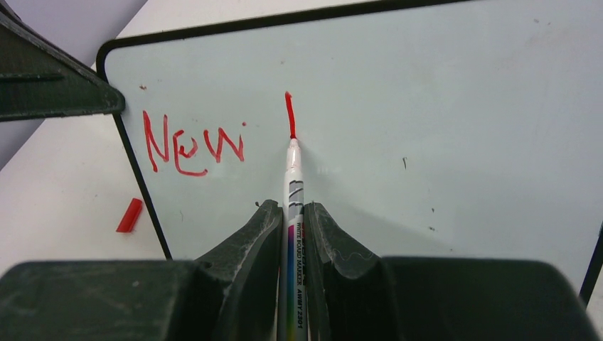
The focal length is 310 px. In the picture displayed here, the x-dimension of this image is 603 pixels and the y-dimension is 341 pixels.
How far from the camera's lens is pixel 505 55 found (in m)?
0.144

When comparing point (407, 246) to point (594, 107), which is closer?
point (594, 107)

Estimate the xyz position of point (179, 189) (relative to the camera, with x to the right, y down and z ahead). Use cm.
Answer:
(-8.9, 1.4, 22.9)

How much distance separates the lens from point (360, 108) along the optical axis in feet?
0.559

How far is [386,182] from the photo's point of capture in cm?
18.6

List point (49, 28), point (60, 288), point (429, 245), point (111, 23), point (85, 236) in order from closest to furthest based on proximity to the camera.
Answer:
point (60, 288) → point (429, 245) → point (85, 236) → point (49, 28) → point (111, 23)

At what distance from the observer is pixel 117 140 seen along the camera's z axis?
0.420m

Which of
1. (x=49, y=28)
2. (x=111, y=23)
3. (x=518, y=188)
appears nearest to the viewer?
(x=518, y=188)

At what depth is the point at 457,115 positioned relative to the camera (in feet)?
0.525

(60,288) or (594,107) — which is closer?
(60,288)

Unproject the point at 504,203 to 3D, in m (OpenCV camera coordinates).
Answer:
(0.118, 0.019, 0.175)

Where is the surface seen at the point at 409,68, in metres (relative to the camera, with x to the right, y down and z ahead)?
(0.056, -0.052, 0.156)

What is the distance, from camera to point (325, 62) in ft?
0.539

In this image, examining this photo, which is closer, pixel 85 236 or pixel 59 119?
pixel 85 236

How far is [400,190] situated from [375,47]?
84mm

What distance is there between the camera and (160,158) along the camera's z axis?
22.0cm

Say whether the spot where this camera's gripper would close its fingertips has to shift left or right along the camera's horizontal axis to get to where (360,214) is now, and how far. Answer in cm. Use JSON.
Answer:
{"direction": "right", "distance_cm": 4.3}

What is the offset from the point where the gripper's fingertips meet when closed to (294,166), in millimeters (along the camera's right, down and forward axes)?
(0, -20, 15)

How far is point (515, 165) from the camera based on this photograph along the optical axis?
165 mm

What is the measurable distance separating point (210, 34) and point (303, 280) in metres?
0.141

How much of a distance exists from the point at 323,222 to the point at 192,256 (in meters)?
0.186

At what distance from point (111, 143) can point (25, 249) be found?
165 millimetres

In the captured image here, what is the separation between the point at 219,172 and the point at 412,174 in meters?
0.126

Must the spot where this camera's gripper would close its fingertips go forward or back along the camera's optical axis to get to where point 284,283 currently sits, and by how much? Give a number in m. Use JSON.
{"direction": "back", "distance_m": 0.041}

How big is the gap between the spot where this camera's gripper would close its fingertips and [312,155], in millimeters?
50

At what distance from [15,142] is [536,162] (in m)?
0.653

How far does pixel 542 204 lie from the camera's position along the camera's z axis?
17.1 cm
